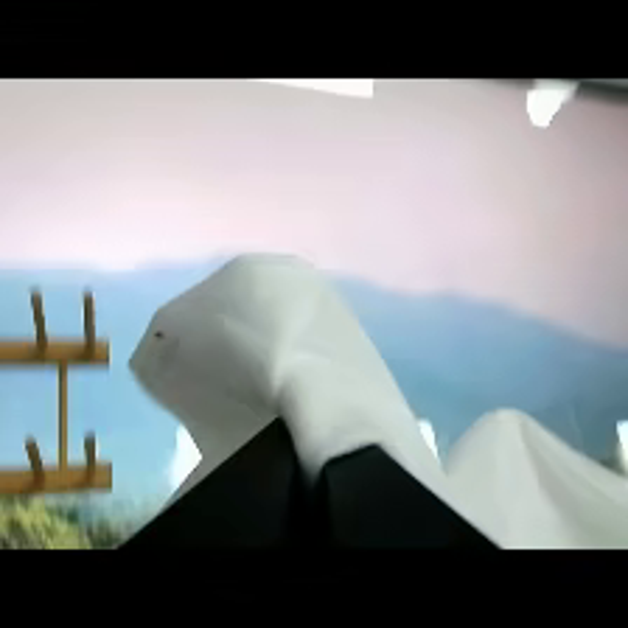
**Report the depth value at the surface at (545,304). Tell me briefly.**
Along the camera's viewing axis, the surface at (545,304) is 75.8 centimetres out.

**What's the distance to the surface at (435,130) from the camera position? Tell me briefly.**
The surface at (435,130) lies at roughly 82.2 centimetres from the camera.

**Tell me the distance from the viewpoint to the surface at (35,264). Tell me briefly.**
The camera sees the surface at (35,264) at a depth of 58.4 centimetres.

